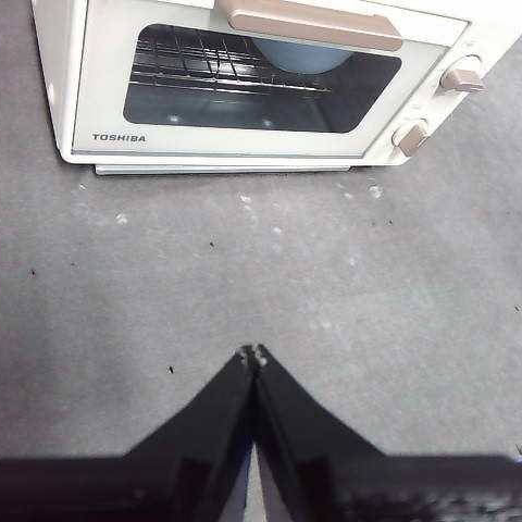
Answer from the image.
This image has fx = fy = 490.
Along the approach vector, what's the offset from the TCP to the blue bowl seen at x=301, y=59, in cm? 31.4cm
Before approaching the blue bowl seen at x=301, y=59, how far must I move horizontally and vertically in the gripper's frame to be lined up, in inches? right by 1.5in and up by 3.3in
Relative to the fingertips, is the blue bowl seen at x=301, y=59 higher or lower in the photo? higher
